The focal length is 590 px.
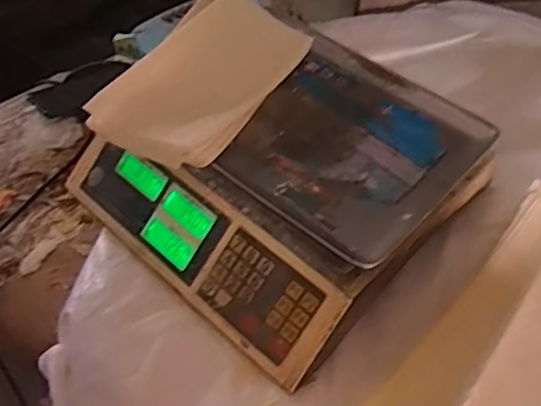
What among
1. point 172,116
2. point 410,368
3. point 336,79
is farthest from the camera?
point 336,79

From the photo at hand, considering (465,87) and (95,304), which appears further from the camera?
(465,87)

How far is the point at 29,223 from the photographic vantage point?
75.5 centimetres

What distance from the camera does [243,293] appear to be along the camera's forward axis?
20.80 inches

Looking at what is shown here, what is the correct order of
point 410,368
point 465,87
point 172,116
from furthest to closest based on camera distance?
point 465,87
point 172,116
point 410,368

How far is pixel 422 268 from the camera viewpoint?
586 mm

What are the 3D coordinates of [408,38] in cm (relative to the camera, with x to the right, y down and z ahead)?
(20.4, -24.3, 85.7)

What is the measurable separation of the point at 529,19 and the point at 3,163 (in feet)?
2.578

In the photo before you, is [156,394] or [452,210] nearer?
[156,394]

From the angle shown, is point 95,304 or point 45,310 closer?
point 95,304

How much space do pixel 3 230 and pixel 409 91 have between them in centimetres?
51.9

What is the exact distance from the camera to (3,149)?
2.734ft

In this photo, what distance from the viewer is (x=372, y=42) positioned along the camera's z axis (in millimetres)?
841

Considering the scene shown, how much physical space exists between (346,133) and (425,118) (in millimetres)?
86

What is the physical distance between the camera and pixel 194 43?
58.4 cm

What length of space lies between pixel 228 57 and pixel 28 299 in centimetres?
36.8

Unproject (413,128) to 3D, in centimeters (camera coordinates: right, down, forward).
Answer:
(14.6, -7.6, 59.4)

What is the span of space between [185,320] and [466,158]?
12.00 inches

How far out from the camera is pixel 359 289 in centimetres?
49.2

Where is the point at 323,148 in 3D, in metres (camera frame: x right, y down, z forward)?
(0.052, -0.054, 0.577)

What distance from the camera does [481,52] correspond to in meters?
0.818

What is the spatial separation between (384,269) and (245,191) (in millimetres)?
149

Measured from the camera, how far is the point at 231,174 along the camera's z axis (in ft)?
1.845
